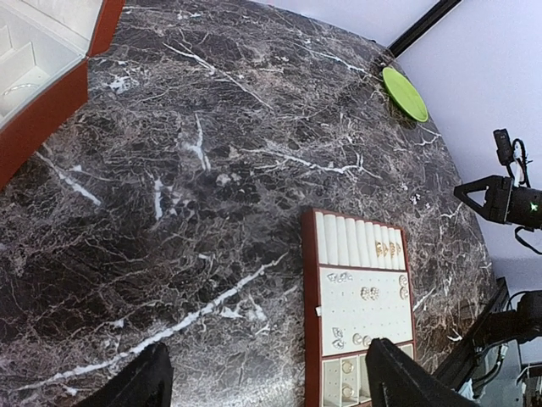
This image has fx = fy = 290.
the spot at <71, 361> depth: 0.17 meters
depth separation the spot at <68, 222> to the spot at <373, 72>: 0.36 meters
the spot at <37, 172> z-depth: 0.20 meters
